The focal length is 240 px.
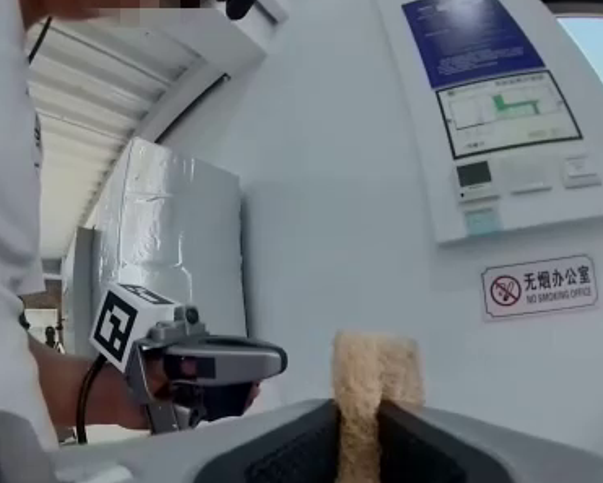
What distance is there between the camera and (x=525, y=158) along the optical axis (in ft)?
1.203

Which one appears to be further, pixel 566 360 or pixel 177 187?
pixel 177 187

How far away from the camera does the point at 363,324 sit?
560 mm

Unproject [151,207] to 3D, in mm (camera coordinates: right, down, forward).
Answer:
(-385, -93, 617)

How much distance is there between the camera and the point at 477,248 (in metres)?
0.438

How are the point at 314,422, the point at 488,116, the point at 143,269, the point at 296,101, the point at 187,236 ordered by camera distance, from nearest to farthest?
1. the point at 314,422
2. the point at 488,116
3. the point at 143,269
4. the point at 187,236
5. the point at 296,101

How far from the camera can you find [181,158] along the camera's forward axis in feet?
2.345

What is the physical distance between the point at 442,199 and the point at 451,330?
29.0cm

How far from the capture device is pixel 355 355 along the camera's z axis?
9.7 centimetres

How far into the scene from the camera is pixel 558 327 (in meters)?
0.296

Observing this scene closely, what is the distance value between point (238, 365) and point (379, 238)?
473 mm

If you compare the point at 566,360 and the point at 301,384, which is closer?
the point at 566,360

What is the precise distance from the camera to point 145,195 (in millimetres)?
609

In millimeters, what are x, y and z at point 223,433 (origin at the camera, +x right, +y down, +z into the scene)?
(-28, 60, 66)

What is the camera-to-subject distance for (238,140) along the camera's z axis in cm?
103.3

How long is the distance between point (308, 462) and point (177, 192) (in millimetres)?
739

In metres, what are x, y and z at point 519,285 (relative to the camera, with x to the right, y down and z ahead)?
(0.437, 0.079, 0.368)

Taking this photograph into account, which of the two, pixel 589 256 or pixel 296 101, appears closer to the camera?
pixel 589 256

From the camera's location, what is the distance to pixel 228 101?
1.183 meters

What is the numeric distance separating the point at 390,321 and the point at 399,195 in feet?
1.008

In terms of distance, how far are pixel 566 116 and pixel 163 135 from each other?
6.774 feet

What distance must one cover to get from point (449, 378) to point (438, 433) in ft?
1.651

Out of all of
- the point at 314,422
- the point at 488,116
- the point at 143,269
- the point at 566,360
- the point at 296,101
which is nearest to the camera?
the point at 314,422
